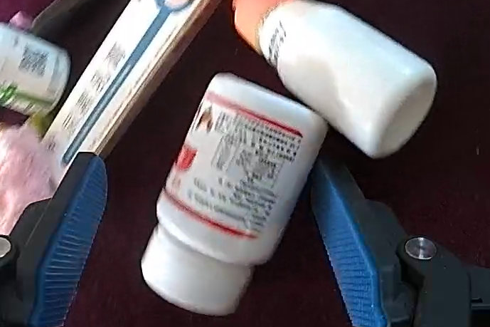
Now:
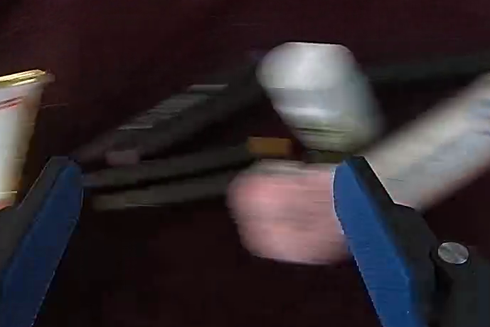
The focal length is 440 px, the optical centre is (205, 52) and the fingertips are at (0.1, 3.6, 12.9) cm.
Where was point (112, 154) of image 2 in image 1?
out of view
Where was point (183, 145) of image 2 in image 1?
out of view
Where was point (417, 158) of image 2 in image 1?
[103, 82]
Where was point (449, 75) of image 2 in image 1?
out of view
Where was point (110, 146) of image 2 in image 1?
out of view
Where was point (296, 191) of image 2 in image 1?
out of view
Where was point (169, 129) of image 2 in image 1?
out of view
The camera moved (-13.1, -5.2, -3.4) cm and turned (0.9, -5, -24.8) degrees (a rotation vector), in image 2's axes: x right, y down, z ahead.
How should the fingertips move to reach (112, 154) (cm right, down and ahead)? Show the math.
Same point in image 1: out of view, so can't triangulate
Estimated depth ~ 28.3 cm
Right of the camera ~ -6.2 cm
Down from the camera ~ 6.8 cm
Offset = (right, down, depth) - fingertips = (-6.2, 6.8, 28.3) - (0.1, 3.6, 12.9) = (-6.3, 3.2, 15.4) cm
If I closed now, would that point be between the fingertips? no
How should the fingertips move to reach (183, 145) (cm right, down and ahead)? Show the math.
Same point in image 1: out of view, so can't triangulate
Estimated depth ~ 27.2 cm
Right of the camera = (x - centre x) * depth / focal length = (183 - 205) * 27.2 / 440 = -1.4 cm
Down from the camera = (y - centre y) * depth / focal length = (145 - 52) * 27.2 / 440 = 5.7 cm
Offset = (right, down, depth) - fingertips = (-1.4, 5.7, 27.2) - (0.1, 3.6, 12.9) = (-1.5, 2.1, 14.3) cm
If I closed now, would that point be between the fingertips? no
